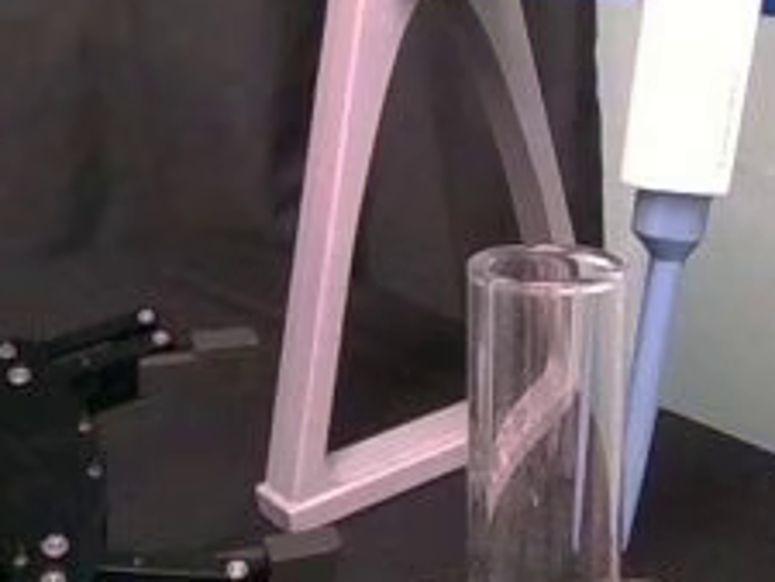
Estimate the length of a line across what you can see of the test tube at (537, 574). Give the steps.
True size: about 1.6 cm
Edges: (471, 576), (619, 573)
Size in the image = sqrt((619 - 471)^2 + (576 - 573)^2) = 148 px
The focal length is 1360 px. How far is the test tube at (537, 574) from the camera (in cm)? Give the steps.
Depth = focal length * true size / size in the image = 1360 * 1.6 / 148 = 14.7 cm
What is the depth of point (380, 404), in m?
0.62
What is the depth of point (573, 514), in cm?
14.1
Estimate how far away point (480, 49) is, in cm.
51.8
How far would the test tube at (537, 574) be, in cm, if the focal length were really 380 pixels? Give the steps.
Depth = focal length * true size / size in the image = 380 * 1.6 / 148 = 4.1 cm
